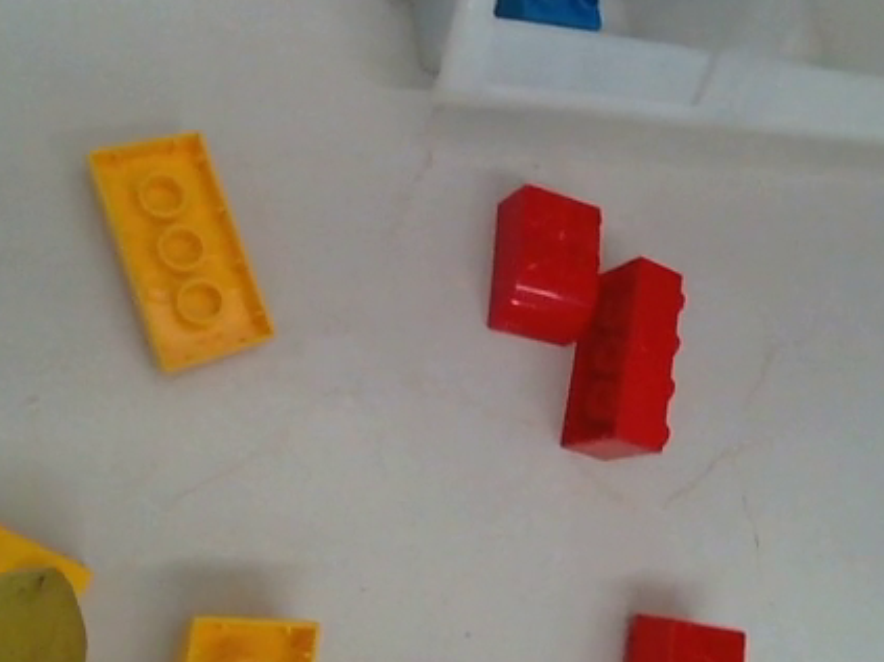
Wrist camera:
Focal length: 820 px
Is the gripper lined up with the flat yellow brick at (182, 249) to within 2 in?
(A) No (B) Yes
(A) No
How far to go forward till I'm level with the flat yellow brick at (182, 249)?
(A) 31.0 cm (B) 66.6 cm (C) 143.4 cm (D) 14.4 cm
(D) 14.4 cm
